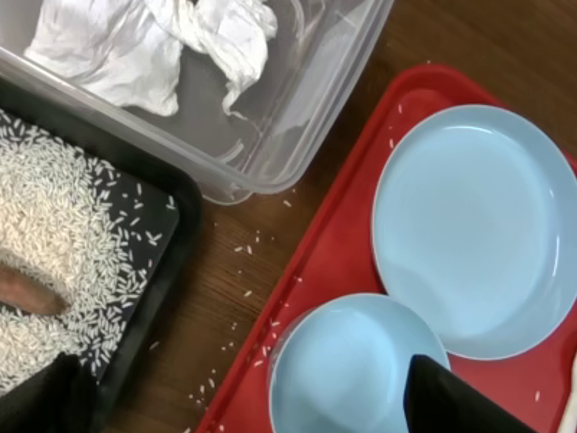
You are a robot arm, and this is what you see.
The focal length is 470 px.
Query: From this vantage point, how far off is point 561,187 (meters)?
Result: Looks like 0.374 m.
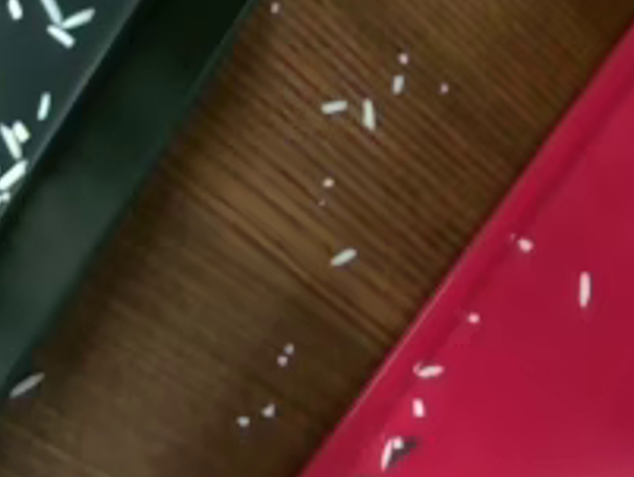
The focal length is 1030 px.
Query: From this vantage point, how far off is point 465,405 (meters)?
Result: Looks like 0.226 m.
